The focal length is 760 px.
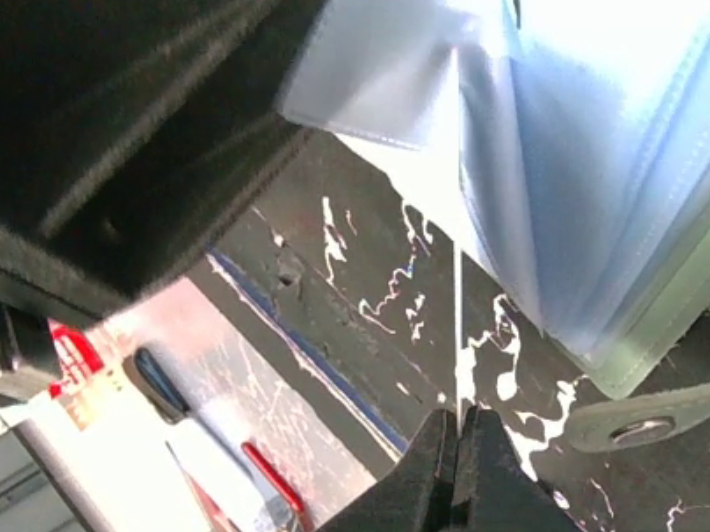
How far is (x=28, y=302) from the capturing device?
0.114 meters

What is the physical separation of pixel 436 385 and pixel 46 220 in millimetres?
165

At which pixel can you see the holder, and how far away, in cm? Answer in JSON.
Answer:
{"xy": [670, 64], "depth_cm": 10.9}

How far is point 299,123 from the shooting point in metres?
0.129

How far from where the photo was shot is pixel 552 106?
5.19 inches

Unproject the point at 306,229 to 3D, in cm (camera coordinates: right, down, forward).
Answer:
(-1.5, -1.2, 27.0)

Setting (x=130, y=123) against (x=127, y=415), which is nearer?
(x=130, y=123)

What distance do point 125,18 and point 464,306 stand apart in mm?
126

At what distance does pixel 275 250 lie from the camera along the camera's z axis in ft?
1.013

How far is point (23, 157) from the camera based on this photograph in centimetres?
11.1

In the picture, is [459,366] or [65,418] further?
[65,418]

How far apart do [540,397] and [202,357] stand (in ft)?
1.246

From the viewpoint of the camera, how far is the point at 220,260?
375mm

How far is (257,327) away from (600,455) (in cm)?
22.1

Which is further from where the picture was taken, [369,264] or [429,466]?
[369,264]

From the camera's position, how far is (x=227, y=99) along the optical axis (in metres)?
0.120

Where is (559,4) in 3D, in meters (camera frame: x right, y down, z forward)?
(0.032, -0.041, 0.120)

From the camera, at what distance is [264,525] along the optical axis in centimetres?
66.4
